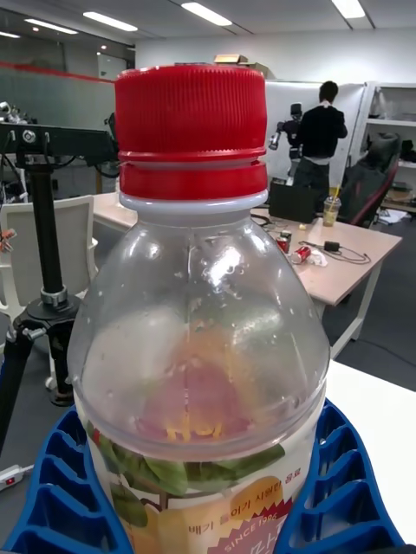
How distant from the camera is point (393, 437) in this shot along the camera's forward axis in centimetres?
56.6

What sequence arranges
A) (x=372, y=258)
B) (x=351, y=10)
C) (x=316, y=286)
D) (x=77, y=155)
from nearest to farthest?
(x=77, y=155), (x=316, y=286), (x=372, y=258), (x=351, y=10)

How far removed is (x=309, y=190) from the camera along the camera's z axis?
1.980 meters

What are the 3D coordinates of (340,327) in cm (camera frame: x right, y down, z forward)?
(94.5, 34.7, 239.1)

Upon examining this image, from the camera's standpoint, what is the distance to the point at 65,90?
21.798ft

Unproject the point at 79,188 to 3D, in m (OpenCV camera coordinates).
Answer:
(-2.024, -1.440, 5.389)

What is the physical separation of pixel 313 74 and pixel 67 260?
6.136 m

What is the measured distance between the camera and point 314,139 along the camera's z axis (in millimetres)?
4009

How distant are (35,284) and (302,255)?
1239mm

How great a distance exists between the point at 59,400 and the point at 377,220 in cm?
537.9

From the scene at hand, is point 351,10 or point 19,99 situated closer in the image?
point 351,10

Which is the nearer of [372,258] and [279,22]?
[372,258]

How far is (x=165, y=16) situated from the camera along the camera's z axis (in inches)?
228.10

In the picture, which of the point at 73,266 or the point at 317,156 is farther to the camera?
the point at 317,156

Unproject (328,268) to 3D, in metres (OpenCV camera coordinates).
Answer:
(0.526, -0.042, 1.456)

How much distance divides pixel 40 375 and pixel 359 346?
193.8cm

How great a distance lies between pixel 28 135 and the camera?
46.8cm

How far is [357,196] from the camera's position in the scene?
8.399ft

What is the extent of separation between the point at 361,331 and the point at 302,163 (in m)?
2.543

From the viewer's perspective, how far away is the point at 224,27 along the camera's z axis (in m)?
6.102

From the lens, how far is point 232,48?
655.4 cm

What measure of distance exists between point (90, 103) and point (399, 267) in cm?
666.0

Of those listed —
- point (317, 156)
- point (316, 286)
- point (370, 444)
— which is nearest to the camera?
point (370, 444)
